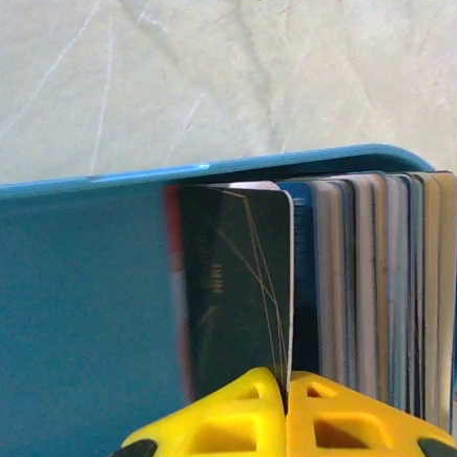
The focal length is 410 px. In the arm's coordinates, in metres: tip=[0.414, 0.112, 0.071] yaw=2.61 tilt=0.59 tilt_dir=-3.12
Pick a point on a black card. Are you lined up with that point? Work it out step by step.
Black card: at (232, 293)
Where the gripper would land: (252, 366)
Offset right in the image ≈ -0.004 m
Offset up in the image ≈ 0.021 m
Image right, in the arm's axes = (cos(yaw), sin(yaw)) = (cos(2.61), sin(2.61)) = (-0.862, 0.507)
Image up, in the arm's axes = (-sin(yaw), cos(yaw)) = (-0.507, -0.862)
Move = offset right × image right + offset up × image up = -0.004 × (-0.862, 0.507) + 0.021 × (-0.507, -0.862) = (-0.007, -0.020) m
Goal = tip + move = (0.414, 0.112) + (-0.007, -0.020) = (0.407, 0.092) m
Distance to move = √((-0.007)² + (-0.020)²) = 0.021 m
Lined up (within 0.02 m)? 0.021 ≥ 0.02, so no
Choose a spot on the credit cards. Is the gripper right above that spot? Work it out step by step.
Credit cards: at (368, 283)
Where the gripper would land: (252, 366)
Offset right in the image ≈ 0.027 m
Offset up in the image ≈ 0.022 m
Image right, in the arm's axes = (cos(yaw), sin(yaw)) = (cos(2.61), sin(2.61)) = (-0.862, 0.507)
Image up, in the arm's axes = (-sin(yaw), cos(yaw)) = (-0.507, -0.862)
Move = offset right × image right + offset up × image up = 0.027 × (-0.862, 0.507) + 0.022 × (-0.507, -0.862) = (-0.034, -0.005) m
Goal = tip + move = (0.414, 0.112) + (-0.034, -0.005) = (0.380, 0.107) m
Distance to move = √((-0.034)² + (-0.005)²) = 0.034 m
Lined up (within 0.02 m)? 0.034 ≥ 0.02, so no
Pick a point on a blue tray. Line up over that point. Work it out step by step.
Blue tray: at (53, 335)
Where the gripper would land: (252, 366)
Offset right in the image ≈ -0.046 m
Offset up in the image ≈ 0.005 m
Image right, in the arm's axes = (cos(yaw), sin(yaw)) = (cos(2.61), sin(2.61)) = (-0.862, 0.507)
Image up, in the arm's axes = (-sin(yaw), cos(yaw)) = (-0.507, -0.862)
Move = offset right × image right + offset up × image up = -0.046 × (-0.862, 0.507) + 0.005 × (-0.507, -0.862) = (0.037, -0.028) m
Goal = tip + move = (0.414, 0.112) + (0.037, -0.028) = (0.451, 0.084) m
Distance to move = √(0.037² + (-0.028)²) = 0.046 m
Lined up already (within 0.02 m)? 0.046 ≥ 0.02, so no
